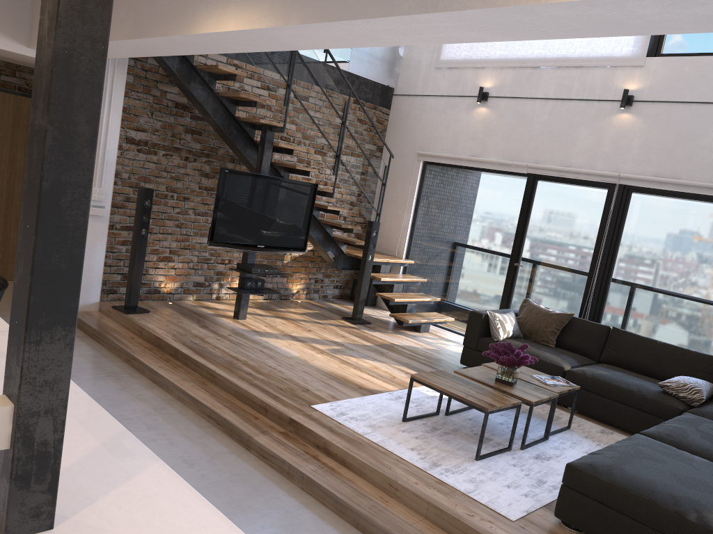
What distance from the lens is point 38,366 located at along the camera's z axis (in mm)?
1258

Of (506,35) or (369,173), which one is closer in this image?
(506,35)

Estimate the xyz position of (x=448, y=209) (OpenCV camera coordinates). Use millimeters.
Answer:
(1162, -843, 7779)

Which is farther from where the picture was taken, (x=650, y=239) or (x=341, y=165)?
(x=341, y=165)

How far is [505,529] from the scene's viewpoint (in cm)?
312

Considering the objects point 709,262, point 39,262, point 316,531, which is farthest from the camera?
point 709,262

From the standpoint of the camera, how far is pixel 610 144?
20.7 feet

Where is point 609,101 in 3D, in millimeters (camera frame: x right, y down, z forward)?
(2592, -1798, 6323)

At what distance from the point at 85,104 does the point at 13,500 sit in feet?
2.72

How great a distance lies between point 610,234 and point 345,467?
160 inches

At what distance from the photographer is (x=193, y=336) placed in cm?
551

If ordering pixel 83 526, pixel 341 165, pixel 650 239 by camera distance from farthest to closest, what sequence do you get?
1. pixel 341 165
2. pixel 650 239
3. pixel 83 526

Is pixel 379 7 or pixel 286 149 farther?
pixel 286 149

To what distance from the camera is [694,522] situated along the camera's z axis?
2807 mm

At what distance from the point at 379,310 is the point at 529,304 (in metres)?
2.46

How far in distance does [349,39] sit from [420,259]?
211 inches

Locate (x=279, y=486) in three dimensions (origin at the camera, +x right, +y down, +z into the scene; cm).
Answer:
(-44, 121, 355)

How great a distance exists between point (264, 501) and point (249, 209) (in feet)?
10.8

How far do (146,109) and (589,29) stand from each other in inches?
194

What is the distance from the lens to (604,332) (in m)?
5.85

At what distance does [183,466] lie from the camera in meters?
3.58

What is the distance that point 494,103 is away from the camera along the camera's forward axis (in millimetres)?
7268

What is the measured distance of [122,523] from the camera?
1425 millimetres
